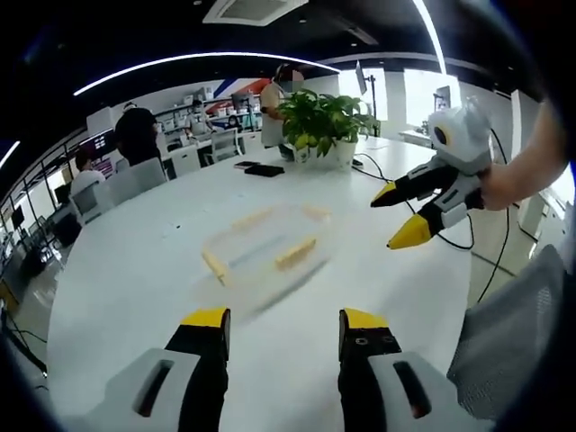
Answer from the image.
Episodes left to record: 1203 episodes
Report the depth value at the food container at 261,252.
32.9 cm
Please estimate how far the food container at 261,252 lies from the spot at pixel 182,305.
16.3 cm
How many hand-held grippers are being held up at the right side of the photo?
One
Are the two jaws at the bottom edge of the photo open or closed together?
The two jaws are open, with a gap between them.
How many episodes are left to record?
1203 episodes
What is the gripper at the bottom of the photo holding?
Nothing
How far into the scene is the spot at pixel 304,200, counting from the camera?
48.7 cm
